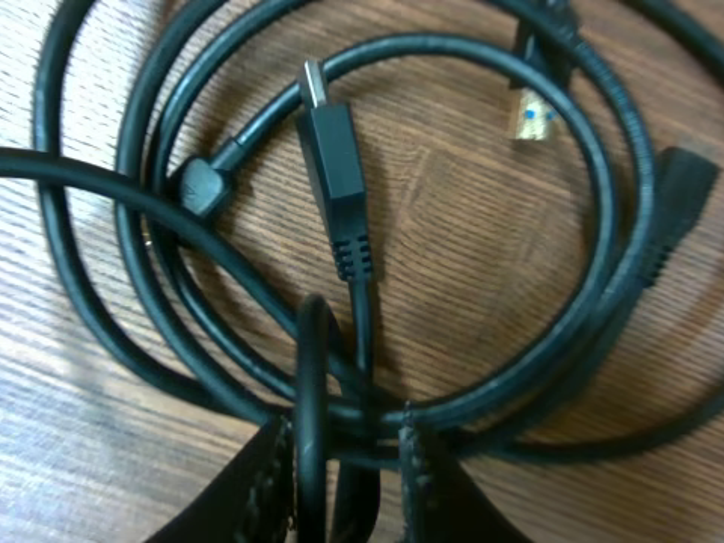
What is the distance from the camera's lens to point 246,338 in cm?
13.1

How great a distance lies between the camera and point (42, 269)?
125 mm

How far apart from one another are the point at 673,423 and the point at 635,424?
11 millimetres

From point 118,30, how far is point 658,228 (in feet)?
0.494

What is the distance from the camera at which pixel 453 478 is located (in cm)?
7.0

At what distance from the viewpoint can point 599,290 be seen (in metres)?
0.124

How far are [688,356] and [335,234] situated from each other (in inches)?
4.39

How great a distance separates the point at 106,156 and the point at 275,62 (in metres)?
0.050

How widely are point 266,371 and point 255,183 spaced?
0.162 ft

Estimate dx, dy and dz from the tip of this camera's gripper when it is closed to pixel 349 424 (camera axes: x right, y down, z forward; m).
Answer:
(-0.001, 0.002, 0.020)

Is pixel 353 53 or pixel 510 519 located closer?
pixel 353 53

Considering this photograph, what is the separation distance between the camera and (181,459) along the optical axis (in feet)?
0.429

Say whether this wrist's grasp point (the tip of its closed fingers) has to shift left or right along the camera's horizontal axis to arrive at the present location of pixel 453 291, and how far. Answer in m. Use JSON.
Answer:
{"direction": "right", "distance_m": 0.028}

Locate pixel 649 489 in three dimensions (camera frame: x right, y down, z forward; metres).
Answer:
(0.085, 0.065, 0.145)

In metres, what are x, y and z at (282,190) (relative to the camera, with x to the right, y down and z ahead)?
(-0.021, -0.022, 0.130)

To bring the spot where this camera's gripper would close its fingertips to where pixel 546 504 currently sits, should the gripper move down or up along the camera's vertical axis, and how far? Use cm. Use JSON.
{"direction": "down", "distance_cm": 3.4}

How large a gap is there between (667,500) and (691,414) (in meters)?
0.027

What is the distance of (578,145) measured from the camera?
138 mm

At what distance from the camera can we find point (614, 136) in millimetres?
139

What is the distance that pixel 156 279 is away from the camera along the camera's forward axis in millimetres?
119

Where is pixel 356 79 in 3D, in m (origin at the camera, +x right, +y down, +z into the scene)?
(-0.002, -0.052, 0.131)

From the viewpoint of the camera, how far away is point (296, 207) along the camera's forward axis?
13.1cm

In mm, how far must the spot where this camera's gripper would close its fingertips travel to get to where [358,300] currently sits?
42

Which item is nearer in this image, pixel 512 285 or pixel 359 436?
pixel 359 436

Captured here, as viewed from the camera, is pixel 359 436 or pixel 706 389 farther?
pixel 706 389
